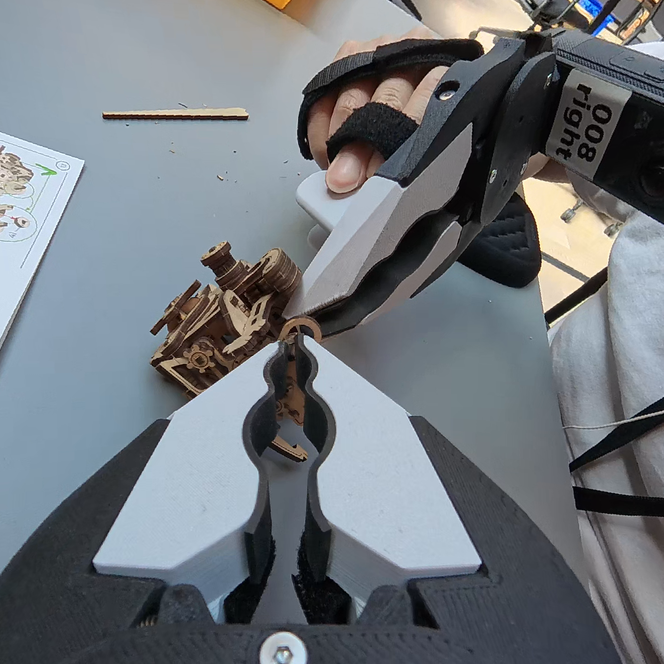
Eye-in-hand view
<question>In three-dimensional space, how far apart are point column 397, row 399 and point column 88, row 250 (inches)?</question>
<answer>roughly 7 in</answer>
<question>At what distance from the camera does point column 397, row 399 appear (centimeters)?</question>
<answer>About 23 cm.</answer>
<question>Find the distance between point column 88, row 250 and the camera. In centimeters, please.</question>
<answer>That's 19 cm.</answer>
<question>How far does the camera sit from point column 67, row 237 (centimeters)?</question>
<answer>Point column 67, row 237 sits about 19 cm away.</answer>
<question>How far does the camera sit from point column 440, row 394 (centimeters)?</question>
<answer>25 cm, roughly.</answer>
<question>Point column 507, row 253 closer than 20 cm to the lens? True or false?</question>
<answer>False.</answer>
